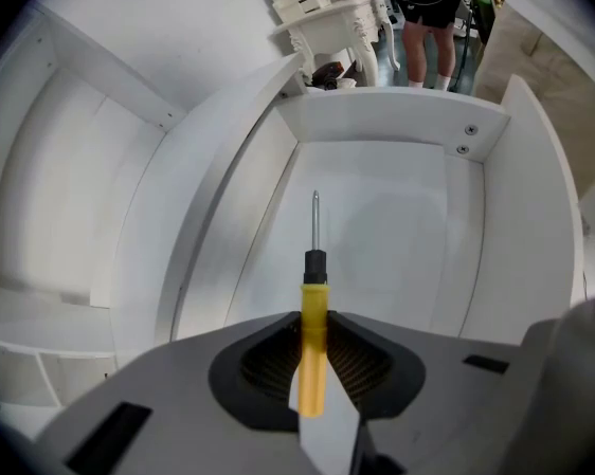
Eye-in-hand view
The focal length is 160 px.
bare drawer floor in frame:
Yes
depth of pixel <226, 281> (mm):
222
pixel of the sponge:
Not in this picture
pixel <301, 235> → pixel <356, 136> length (mm):
155
